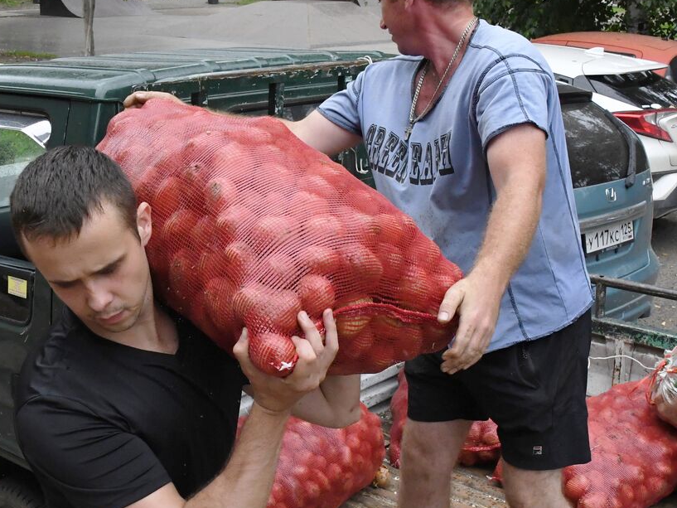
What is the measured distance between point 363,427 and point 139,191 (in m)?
1.75

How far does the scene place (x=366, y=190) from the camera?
7.10ft

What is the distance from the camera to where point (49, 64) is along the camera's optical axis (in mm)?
4045

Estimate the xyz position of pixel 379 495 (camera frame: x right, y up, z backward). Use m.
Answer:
(0.16, -0.93, -3.73)

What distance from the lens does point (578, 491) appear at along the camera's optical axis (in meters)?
3.49

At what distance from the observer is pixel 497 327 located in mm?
2648

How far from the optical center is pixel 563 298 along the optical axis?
2.69m

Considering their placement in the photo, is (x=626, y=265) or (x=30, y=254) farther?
(x=626, y=265)

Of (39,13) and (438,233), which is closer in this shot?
(438,233)

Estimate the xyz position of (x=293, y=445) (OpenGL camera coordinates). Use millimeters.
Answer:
(-157, -674, -3440)

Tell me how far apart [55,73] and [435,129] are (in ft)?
5.39

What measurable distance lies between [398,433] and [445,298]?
1990 mm

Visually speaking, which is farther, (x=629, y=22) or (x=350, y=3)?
(x=350, y=3)

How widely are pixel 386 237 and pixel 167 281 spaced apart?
18.2 inches

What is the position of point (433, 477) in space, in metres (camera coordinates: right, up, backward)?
(0.29, -0.69, -3.01)

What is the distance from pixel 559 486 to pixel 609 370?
1639 millimetres

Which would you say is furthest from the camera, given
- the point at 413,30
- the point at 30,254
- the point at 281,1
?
the point at 281,1

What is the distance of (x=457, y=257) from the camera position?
2.74 m

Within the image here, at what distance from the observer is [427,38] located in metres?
2.74

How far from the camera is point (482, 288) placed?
2147mm

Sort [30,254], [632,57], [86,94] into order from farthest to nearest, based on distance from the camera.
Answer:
[632,57]
[86,94]
[30,254]

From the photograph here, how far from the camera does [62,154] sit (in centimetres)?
185

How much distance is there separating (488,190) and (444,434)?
781 millimetres
